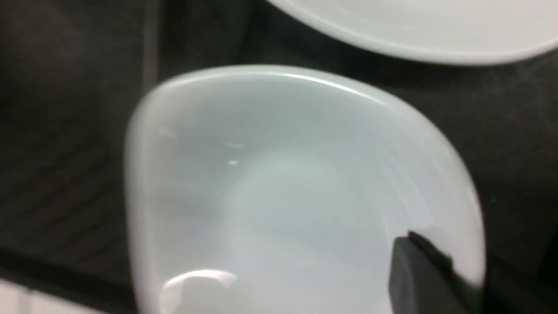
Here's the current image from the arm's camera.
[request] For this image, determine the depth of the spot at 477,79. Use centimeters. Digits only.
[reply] 14.6
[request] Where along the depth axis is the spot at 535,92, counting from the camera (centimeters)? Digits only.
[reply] 14.5
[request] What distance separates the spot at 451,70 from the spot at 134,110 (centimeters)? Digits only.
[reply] 12.5
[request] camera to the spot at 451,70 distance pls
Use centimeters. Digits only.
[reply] 14.6
